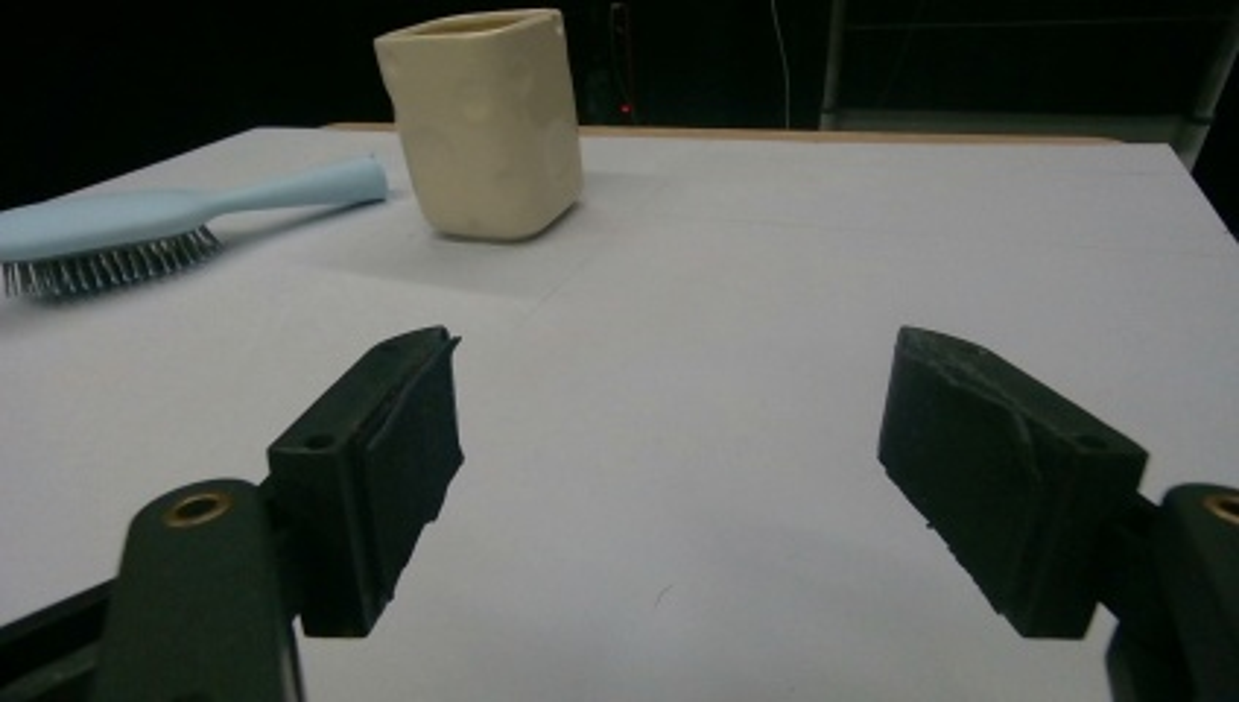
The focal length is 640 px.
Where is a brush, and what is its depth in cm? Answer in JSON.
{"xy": [89, 244], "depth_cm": 33.4}
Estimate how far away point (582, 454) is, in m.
0.207
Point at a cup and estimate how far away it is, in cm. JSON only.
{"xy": [474, 71], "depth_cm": 30.0}
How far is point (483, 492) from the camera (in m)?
0.197
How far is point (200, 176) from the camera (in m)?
0.541
